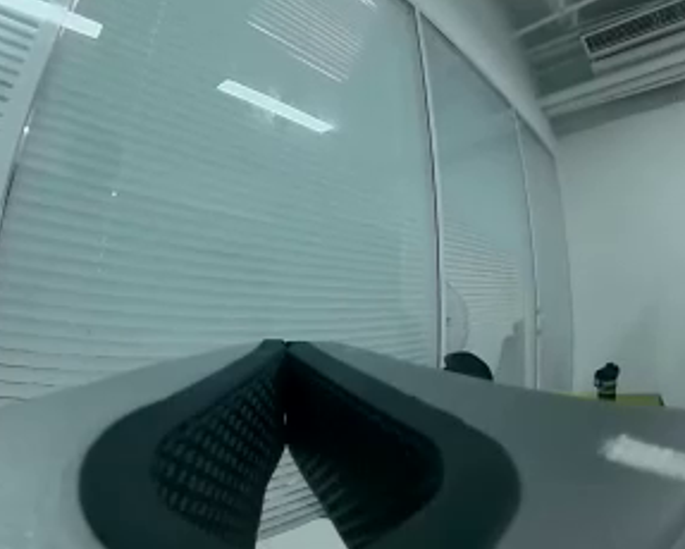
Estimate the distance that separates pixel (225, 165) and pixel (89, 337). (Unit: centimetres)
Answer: Straight line: 36.7 centimetres.
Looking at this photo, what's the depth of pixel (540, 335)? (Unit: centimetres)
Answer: It's 196.3 centimetres away.
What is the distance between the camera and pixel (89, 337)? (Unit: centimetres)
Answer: I'd say 44.9 centimetres.
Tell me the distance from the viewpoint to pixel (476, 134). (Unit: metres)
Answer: That's 1.476 metres.
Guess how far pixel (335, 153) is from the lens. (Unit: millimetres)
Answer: Pixel (335, 153) sits about 817 millimetres away.
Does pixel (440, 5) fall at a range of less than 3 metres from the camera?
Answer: yes
